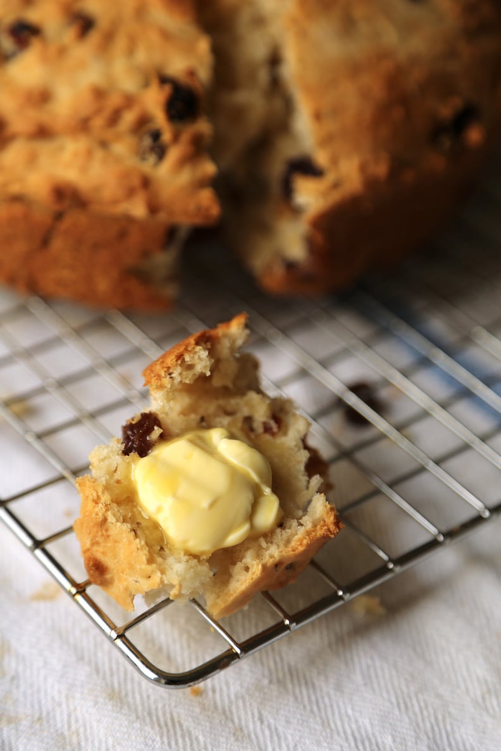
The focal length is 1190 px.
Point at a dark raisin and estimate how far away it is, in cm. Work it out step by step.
Pixel: (454, 129)
Edge pixels: (435, 147), (477, 107)
Apparent size = sqrt((477 - 435)^2 + (147 - 107)^2) = 58 px
Physical size: about 1.8 cm
Distance = focal length * physical size / apparent size = 1190 * 1.8 / 58 = 36.9 cm
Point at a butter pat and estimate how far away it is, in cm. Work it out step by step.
Pixel: (207, 491)
Edge pixels: (132, 470), (281, 511)
Apparent size = sqrt((281 - 132)^2 + (511 - 470)^2) = 155 px
Physical size: about 3.3 cm
Distance = focal length * physical size / apparent size = 1190 * 3.3 / 155 = 25.3 cm
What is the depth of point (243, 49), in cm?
35.4
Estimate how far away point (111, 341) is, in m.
0.37
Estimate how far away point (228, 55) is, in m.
0.35
